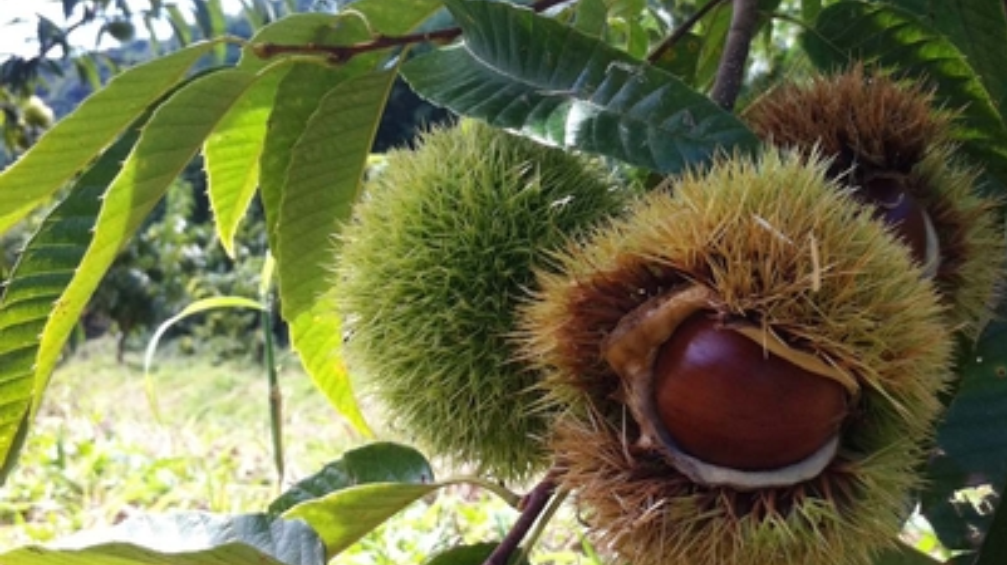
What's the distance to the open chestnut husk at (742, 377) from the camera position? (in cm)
27.7 centimeters
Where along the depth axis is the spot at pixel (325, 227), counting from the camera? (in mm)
368 millimeters
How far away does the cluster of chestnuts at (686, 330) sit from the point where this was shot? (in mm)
284 millimeters
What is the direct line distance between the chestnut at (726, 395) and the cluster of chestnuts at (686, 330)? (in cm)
1.4 centimeters
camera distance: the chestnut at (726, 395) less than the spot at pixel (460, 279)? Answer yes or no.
yes
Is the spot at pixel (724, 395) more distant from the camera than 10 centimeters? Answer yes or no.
yes
